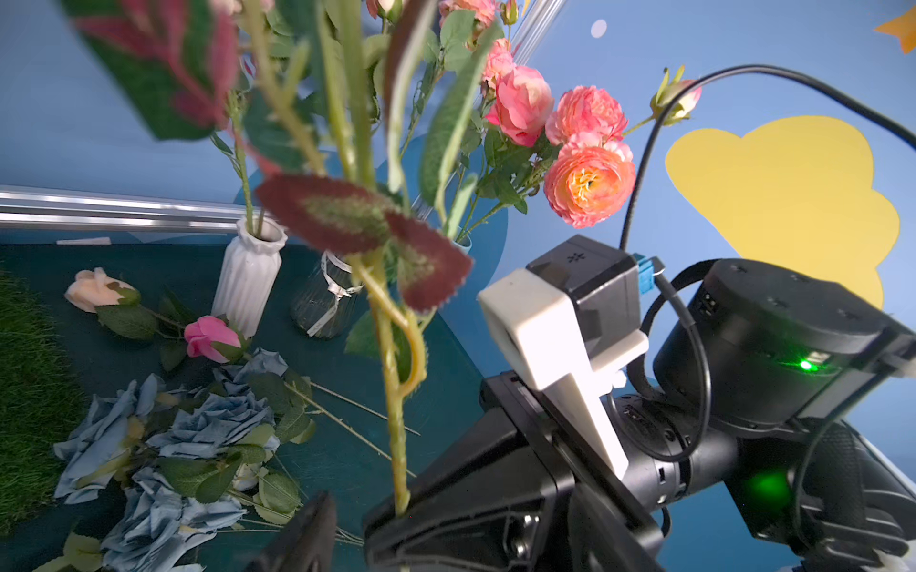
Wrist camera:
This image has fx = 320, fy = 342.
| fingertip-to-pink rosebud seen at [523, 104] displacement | 7.8 cm right, then 11.6 cm up, then 34.2 cm forward |
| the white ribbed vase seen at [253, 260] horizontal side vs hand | Left |
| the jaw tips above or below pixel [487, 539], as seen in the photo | Above |
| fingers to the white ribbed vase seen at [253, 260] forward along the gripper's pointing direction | 27.6 cm |
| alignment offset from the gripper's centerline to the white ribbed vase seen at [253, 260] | 22.0 cm left, then 2.8 cm down |
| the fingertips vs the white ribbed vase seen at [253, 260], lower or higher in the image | Lower |
